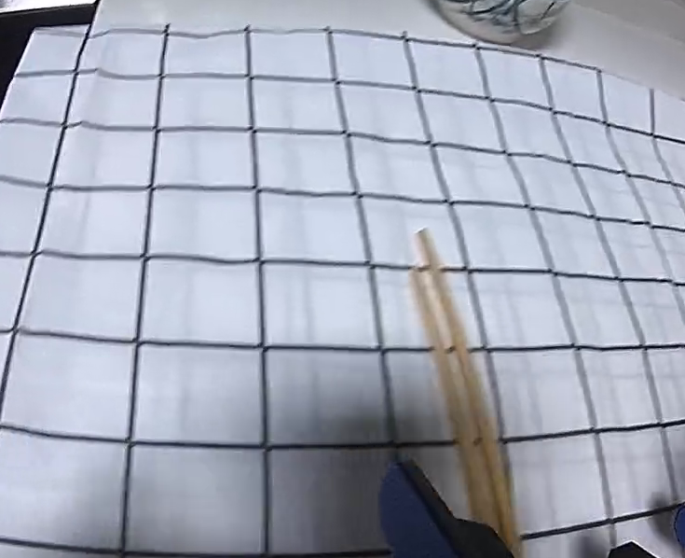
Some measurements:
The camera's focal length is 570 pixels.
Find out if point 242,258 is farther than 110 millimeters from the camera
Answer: Yes.
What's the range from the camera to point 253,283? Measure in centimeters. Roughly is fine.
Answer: 23 centimeters from the camera.
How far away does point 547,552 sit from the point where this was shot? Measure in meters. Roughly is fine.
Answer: Its depth is about 0.20 meters.
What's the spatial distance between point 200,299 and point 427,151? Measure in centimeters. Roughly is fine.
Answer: Looks like 15 centimeters.
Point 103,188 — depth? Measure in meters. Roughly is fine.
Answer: 0.24 meters, roughly.
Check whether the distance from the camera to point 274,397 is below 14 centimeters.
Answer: No.
